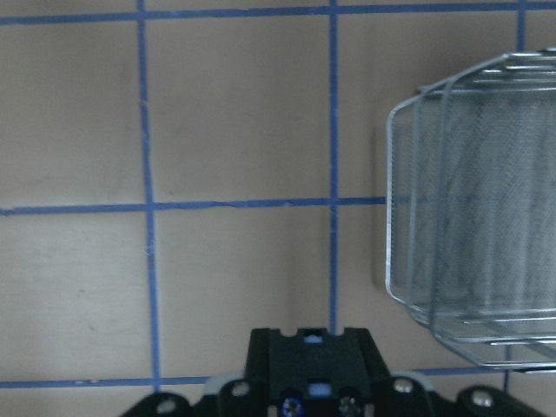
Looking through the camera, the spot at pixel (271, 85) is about 0.505 metres away.
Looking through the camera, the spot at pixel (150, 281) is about 0.531 metres away.
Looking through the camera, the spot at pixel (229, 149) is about 0.513 metres away.
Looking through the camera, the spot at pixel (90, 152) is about 0.512 metres away.
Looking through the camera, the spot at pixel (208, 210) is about 0.521 metres away.
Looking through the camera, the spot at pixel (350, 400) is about 0.115 metres away.
